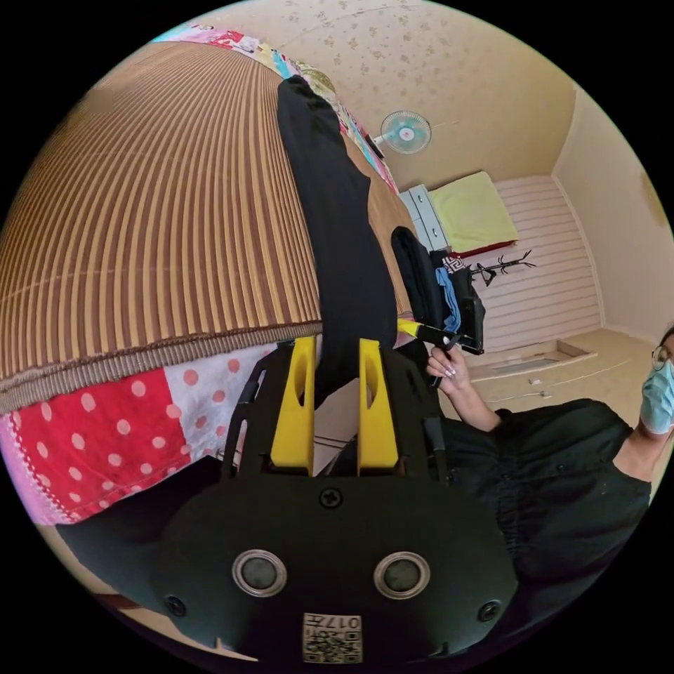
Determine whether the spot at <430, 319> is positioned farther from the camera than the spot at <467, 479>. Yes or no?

yes

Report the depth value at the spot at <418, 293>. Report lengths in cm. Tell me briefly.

I'd say 58.7 centimetres.

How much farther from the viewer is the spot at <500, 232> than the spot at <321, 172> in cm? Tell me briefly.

Something like 130.1 centimetres.

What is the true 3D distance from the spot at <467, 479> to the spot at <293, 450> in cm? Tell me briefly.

Close to 35.1 centimetres.

